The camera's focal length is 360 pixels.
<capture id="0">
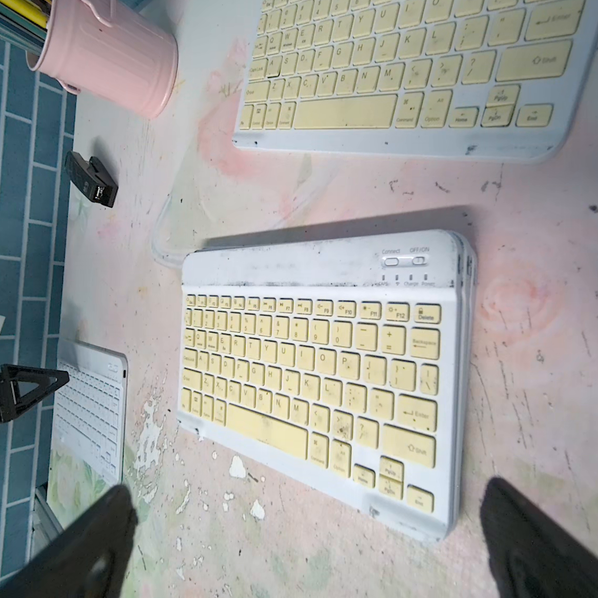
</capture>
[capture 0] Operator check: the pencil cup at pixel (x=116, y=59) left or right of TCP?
Left.
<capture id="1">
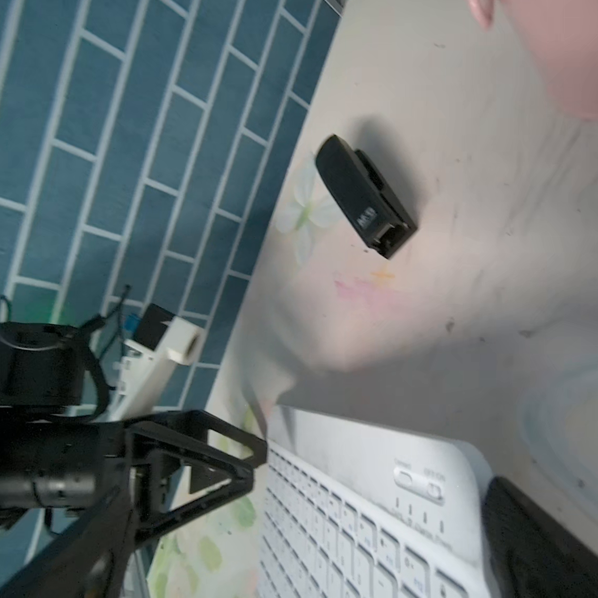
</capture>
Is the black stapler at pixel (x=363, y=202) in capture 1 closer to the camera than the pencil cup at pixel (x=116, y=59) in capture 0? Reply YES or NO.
YES.
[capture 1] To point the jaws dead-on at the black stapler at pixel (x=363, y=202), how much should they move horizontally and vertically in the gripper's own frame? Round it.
4 centimetres right, then 3 centimetres up.
